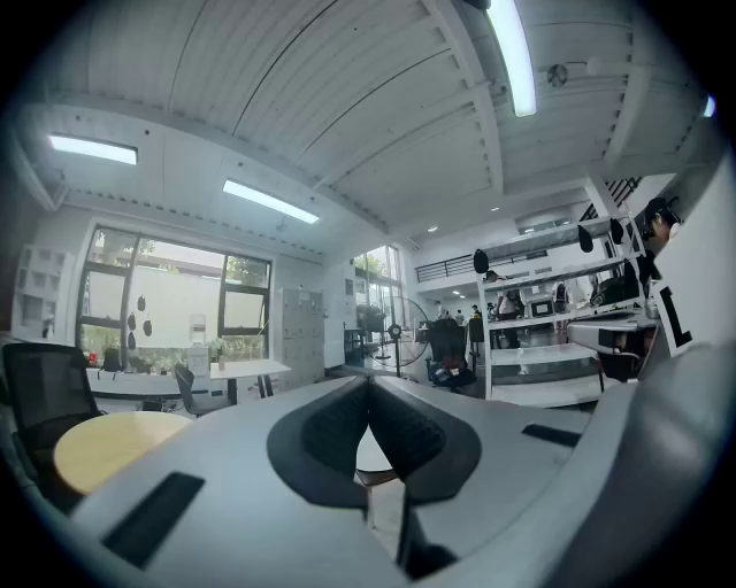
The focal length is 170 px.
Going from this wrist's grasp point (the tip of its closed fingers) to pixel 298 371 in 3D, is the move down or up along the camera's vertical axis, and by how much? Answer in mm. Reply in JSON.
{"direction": "down", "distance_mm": 1496}

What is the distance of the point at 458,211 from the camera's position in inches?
100.34

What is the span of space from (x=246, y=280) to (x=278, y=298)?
878 millimetres

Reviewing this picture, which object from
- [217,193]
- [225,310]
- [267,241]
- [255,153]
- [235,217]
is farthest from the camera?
[267,241]

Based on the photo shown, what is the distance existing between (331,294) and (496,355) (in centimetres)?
386.8

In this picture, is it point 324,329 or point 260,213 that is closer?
point 260,213

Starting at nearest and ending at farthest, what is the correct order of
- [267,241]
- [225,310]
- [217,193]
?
[217,193] < [225,310] < [267,241]

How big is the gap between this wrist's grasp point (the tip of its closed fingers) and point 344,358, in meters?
4.142

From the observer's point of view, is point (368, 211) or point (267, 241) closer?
point (368, 211)

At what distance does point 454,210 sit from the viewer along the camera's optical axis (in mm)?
2564

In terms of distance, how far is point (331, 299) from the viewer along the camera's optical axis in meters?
4.604

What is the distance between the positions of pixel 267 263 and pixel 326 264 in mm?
1447

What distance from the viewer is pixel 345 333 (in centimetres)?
435.1

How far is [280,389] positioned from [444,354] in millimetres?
2866

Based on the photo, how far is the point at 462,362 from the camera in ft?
6.794

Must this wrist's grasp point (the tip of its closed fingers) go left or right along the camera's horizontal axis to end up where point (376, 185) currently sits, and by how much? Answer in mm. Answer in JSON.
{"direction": "right", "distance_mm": 135}

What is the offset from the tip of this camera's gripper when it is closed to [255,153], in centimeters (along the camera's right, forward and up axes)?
(-113.7, 122.6, 145.9)

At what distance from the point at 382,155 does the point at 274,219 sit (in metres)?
2.075

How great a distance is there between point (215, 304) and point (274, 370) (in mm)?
2319

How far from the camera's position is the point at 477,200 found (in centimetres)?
232.4

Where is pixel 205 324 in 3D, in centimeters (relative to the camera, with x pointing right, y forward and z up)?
(-251.7, 213.7, -54.1)

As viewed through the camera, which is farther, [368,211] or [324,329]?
[324,329]

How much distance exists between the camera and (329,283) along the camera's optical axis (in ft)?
15.150

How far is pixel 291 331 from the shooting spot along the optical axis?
3.053m

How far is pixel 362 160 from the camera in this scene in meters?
1.751

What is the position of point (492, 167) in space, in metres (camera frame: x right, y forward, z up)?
(1.586, 1.631, 1.547)

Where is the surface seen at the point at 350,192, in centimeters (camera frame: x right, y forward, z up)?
(-22.7, 228.9, 139.3)
